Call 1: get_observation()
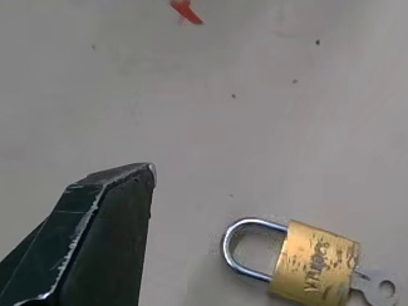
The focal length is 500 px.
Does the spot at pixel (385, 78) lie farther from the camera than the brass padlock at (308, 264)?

Yes.

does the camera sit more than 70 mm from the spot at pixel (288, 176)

Yes.

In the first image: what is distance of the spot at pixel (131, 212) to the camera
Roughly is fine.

88 mm from the camera.

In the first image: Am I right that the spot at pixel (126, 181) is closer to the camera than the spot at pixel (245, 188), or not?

Yes.

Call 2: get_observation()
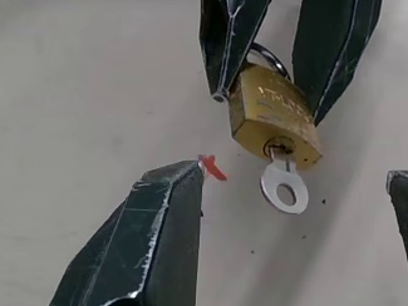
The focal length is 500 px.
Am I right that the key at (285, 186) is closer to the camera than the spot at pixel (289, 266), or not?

Yes.

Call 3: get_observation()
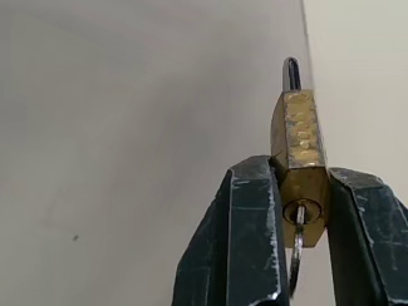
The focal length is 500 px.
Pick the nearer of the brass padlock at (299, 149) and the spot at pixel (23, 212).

Going with the brass padlock at (299, 149).

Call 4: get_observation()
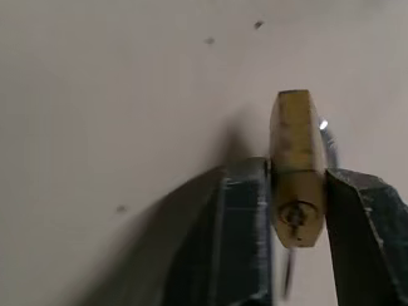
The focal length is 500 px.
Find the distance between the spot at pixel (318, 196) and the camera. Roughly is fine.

Depth: 101 mm.

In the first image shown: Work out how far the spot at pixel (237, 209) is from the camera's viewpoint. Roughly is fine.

Its depth is about 158 mm.

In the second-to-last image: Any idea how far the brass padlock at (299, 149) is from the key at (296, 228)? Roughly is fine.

I get 16 mm.

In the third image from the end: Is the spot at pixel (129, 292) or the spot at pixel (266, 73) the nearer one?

The spot at pixel (129, 292) is closer.

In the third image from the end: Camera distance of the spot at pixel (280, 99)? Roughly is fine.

Looks like 137 mm.

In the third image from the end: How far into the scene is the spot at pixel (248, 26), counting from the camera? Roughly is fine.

128 mm, roughly.

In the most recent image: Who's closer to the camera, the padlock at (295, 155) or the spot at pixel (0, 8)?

The spot at pixel (0, 8) is closest.

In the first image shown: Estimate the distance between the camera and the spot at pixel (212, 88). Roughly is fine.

Somewhere near 176 mm.

